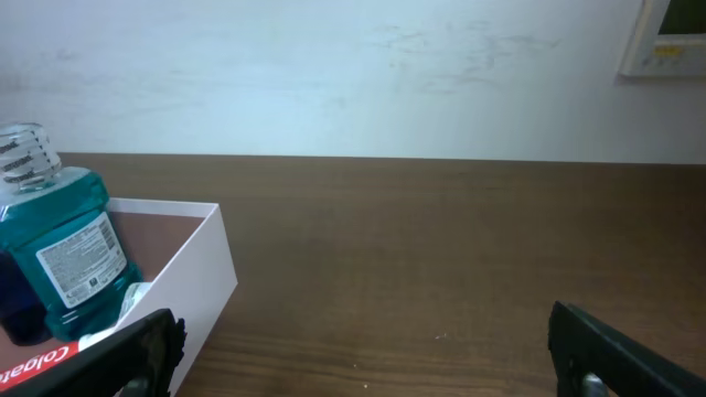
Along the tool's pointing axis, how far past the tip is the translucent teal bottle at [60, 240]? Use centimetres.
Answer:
15.1 cm.
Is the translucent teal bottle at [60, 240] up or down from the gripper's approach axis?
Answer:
Down.
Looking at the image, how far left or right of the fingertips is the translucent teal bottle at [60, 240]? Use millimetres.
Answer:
214 mm left.
